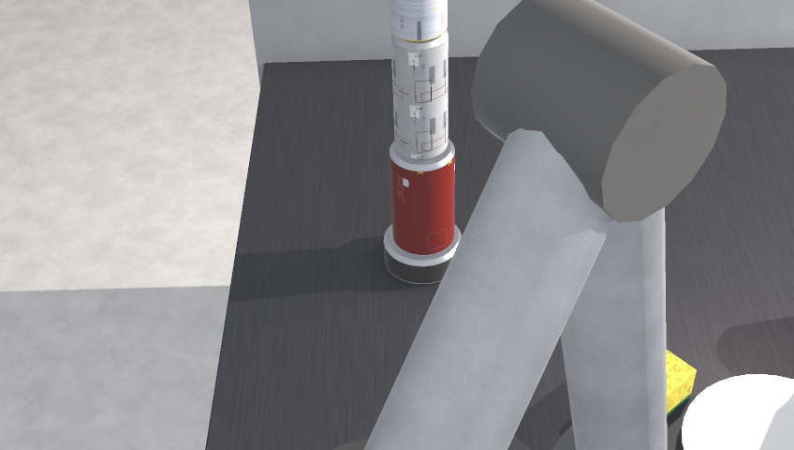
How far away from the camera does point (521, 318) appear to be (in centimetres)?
50.8

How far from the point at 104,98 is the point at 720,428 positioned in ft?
6.886

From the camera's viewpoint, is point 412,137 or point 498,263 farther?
point 412,137

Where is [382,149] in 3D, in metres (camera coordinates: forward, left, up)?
(1.339, 0.018, 0.094)

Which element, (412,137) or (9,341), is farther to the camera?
(9,341)

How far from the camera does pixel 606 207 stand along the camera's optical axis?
1.651 ft

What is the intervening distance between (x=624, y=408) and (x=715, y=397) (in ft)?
1.199

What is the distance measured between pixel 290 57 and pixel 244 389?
23.07 inches

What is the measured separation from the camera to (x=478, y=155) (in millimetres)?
1325

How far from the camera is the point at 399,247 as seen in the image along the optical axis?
1151 millimetres

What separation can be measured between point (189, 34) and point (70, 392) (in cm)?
126.8

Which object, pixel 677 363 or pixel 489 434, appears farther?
pixel 677 363

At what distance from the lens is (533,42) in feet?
1.690

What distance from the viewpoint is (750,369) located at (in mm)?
1055

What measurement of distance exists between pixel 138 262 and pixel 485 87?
1.847m

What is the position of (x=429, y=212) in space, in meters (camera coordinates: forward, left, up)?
(1.095, -0.033, 0.013)

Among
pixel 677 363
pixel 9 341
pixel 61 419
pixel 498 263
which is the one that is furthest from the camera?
pixel 9 341

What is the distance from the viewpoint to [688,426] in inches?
38.93

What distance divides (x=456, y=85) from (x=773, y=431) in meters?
0.642

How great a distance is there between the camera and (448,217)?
43.95 inches

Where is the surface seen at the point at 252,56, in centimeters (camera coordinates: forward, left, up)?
(287.3, 38.6, 44.8)

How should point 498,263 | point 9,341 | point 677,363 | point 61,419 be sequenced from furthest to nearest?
point 9,341 > point 61,419 > point 677,363 > point 498,263

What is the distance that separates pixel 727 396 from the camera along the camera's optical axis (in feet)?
3.336
